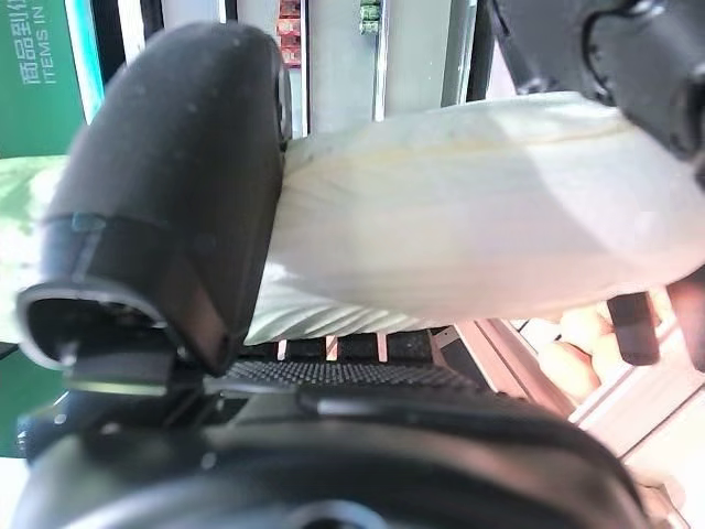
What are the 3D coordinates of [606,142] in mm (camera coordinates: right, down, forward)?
(64, -27, 75)

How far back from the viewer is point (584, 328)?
37.3cm

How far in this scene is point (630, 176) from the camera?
0.074 metres

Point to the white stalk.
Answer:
(475, 209)

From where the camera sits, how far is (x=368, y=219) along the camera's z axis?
77 mm

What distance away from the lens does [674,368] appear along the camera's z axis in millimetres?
258

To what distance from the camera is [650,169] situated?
73 millimetres

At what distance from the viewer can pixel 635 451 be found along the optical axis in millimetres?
268

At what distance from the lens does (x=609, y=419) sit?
273 millimetres

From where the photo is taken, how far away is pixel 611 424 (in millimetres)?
273
